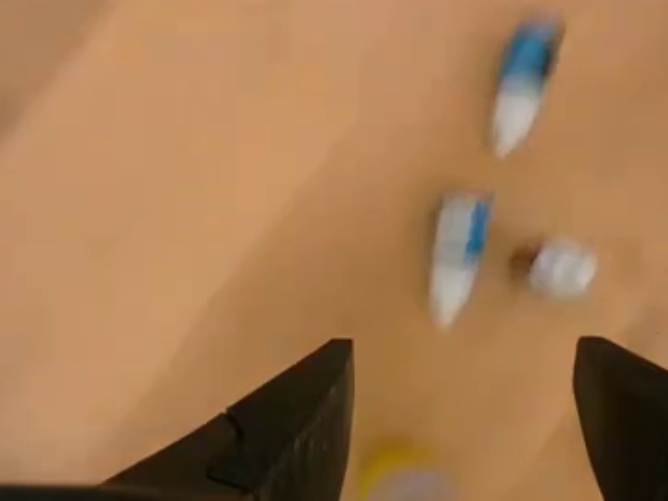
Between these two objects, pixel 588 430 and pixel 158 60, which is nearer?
pixel 588 430

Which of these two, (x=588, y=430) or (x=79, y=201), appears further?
(x=79, y=201)

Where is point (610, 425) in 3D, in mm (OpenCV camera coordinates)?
(41, 26, 85)

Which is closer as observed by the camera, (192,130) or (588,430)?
(588,430)

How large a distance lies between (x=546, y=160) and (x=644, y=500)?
18.6 cm

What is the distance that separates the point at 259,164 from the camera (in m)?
0.23

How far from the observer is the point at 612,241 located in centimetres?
24.5

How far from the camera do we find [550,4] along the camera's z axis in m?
0.24

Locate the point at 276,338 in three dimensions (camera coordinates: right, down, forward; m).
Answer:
(-0.021, 0.034, 0.237)

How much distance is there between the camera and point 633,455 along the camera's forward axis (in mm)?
78

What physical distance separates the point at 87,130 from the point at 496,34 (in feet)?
0.53

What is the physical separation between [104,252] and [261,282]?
2.28 inches

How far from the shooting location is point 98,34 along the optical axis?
0.750ft

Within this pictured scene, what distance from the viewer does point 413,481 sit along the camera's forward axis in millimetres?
227

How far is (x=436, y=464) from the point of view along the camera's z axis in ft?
0.80

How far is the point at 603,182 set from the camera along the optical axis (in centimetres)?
24.4

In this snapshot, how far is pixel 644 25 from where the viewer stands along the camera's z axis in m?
0.24

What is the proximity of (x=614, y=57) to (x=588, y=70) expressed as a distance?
0.043 ft

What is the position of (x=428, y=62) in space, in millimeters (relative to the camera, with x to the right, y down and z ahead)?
(38, -74, 237)

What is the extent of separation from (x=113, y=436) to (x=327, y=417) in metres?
0.18

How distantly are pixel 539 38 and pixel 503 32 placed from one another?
1.8 centimetres
